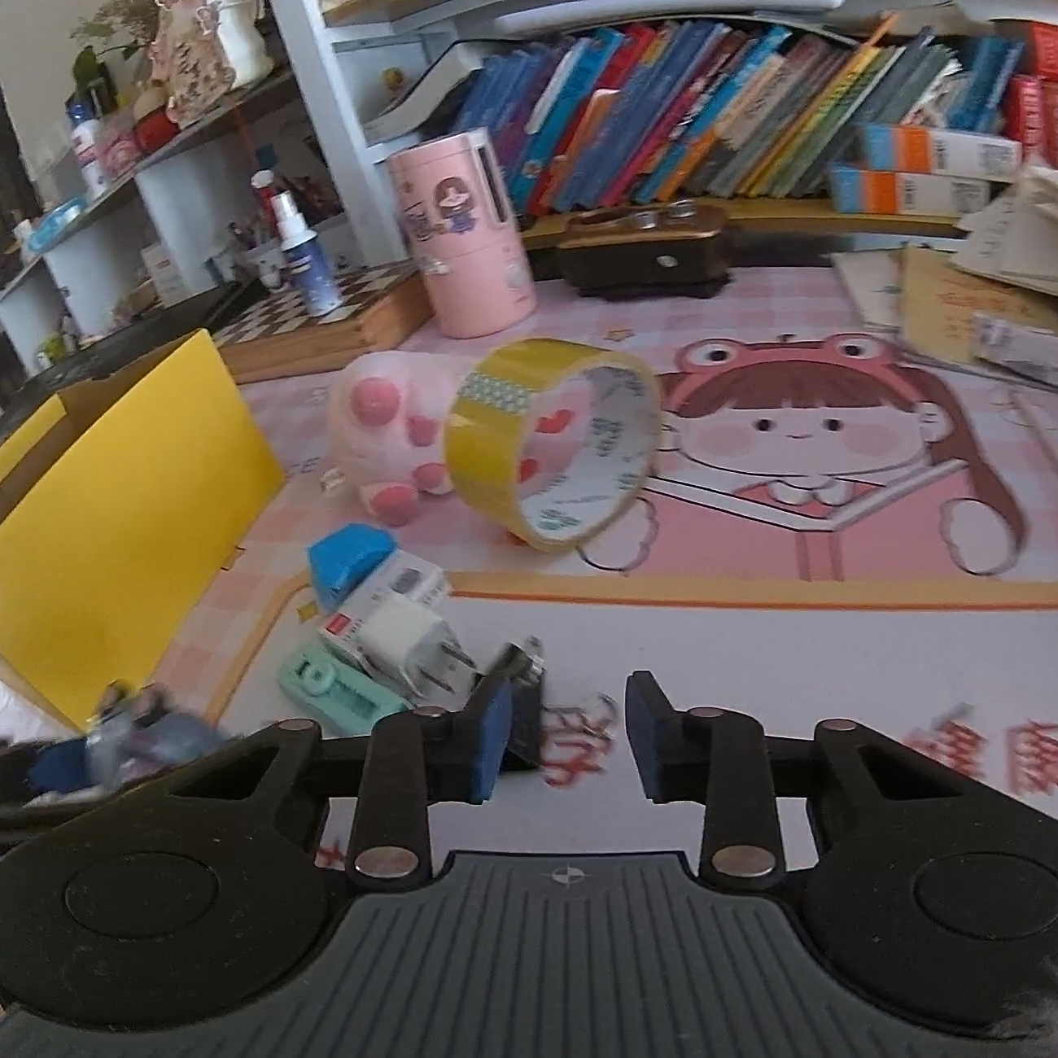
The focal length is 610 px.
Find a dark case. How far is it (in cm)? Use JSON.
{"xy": [644, 253], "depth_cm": 41.8}
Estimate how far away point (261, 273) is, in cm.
74.8
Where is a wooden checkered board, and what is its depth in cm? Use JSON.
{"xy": [318, 318], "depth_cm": 47.1}
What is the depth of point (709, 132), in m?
0.459
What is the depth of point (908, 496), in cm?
23.7
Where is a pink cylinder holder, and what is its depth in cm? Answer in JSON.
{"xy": [465, 237], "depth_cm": 40.4}
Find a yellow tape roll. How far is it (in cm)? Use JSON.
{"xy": [554, 452], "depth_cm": 29.5}
